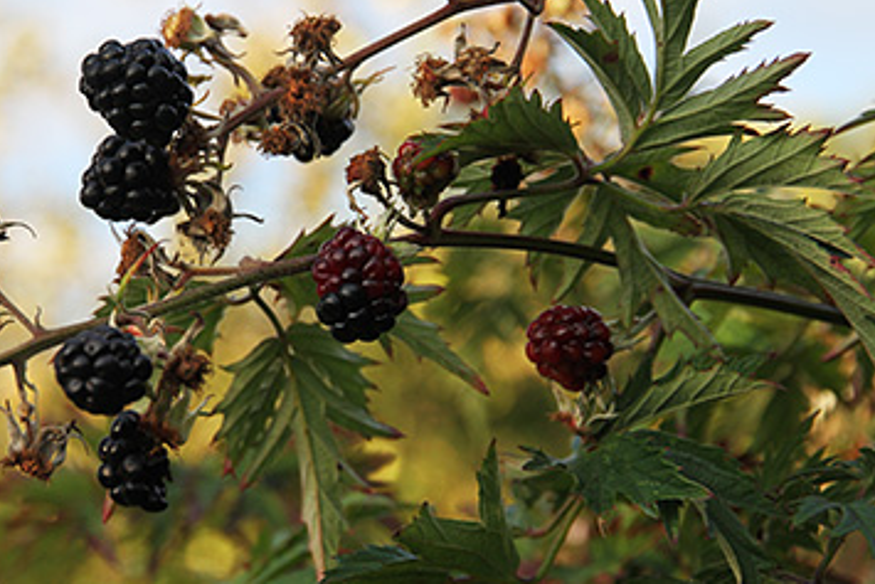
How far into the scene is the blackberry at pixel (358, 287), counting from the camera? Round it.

~33 cm

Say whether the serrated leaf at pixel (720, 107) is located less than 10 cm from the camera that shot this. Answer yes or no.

no

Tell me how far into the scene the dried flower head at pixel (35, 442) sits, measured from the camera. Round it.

~32 cm

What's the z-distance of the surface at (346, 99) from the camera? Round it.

~36 cm

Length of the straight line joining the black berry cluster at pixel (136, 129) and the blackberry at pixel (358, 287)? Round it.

~5 cm

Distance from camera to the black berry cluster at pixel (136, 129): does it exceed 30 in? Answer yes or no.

no

